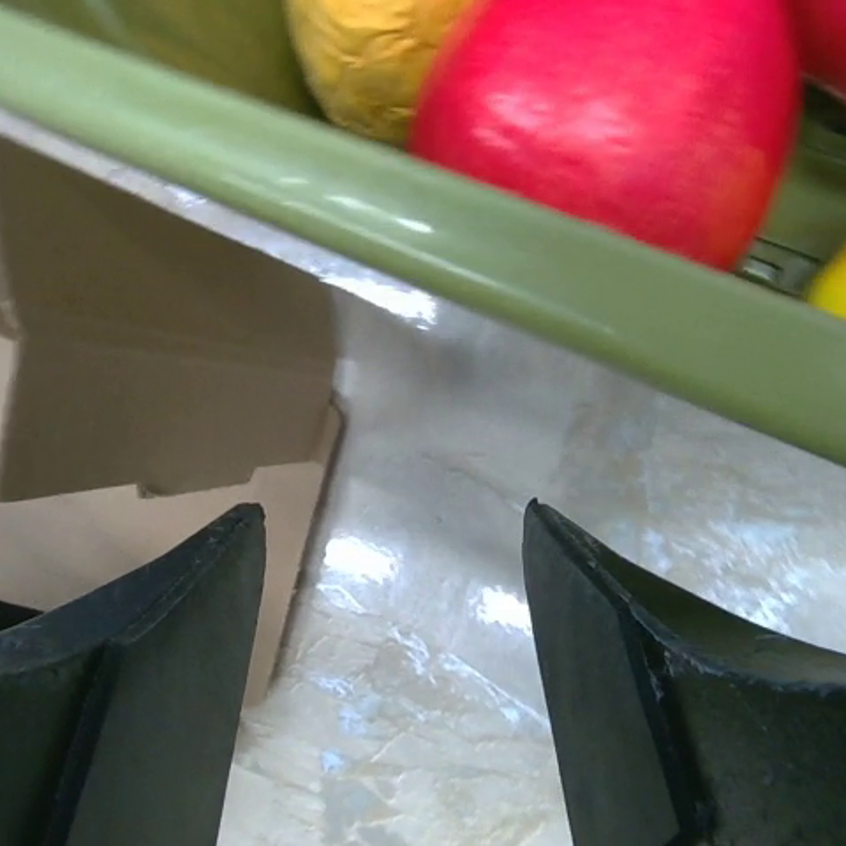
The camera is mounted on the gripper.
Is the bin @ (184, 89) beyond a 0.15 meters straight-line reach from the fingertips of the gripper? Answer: No.
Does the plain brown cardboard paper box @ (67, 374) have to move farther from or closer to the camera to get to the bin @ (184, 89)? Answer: Closer.
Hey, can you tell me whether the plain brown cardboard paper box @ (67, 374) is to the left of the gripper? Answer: Yes.
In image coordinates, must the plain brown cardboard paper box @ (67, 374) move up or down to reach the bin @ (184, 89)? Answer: Up.
